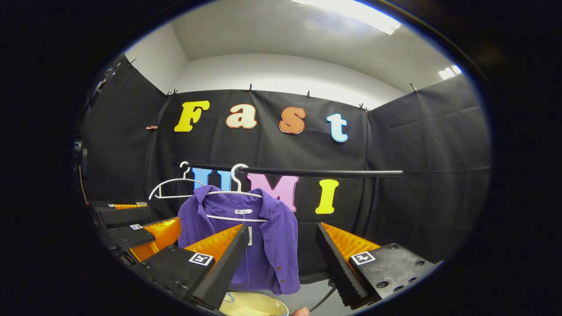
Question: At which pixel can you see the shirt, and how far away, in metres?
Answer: (276, 250), 0.383 meters

